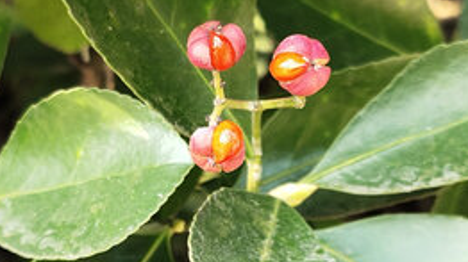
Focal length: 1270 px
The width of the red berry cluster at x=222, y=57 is 0.025m.
